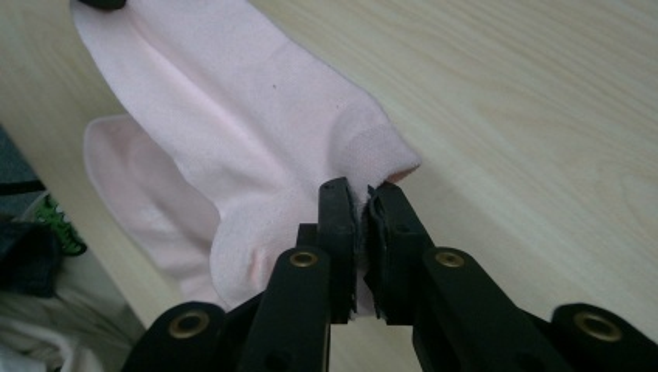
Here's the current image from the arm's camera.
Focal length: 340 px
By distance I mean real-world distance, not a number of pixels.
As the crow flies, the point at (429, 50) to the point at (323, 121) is 0.166 m.
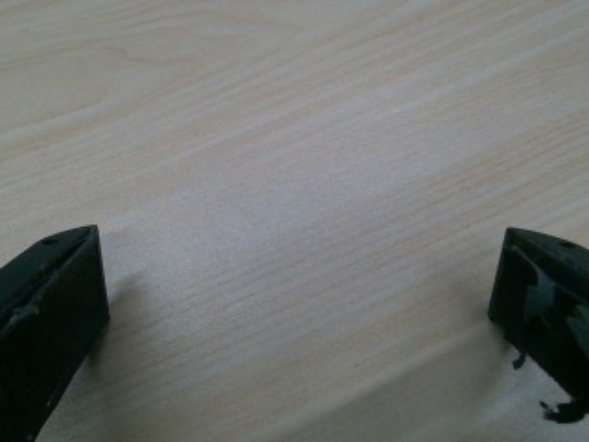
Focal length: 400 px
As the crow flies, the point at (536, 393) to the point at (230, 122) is 0.105 m.
